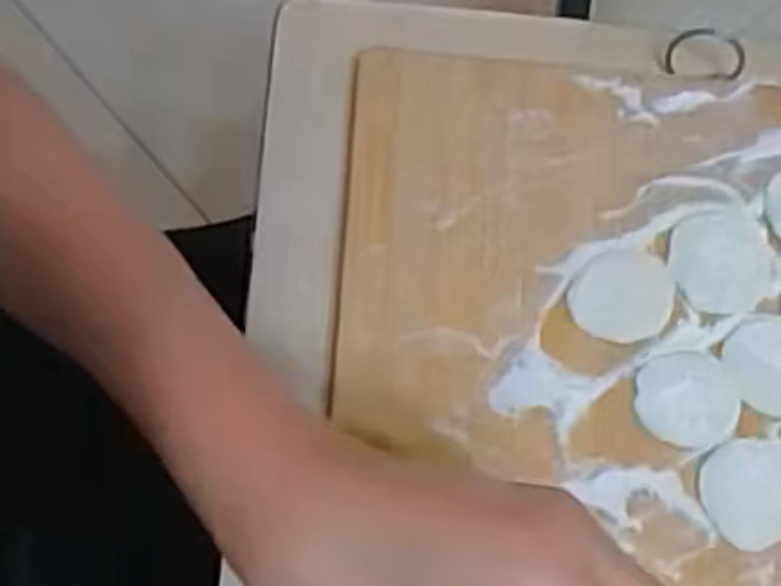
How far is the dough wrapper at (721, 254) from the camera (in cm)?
44.3
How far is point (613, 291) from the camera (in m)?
0.436
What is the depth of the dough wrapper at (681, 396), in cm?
42.7
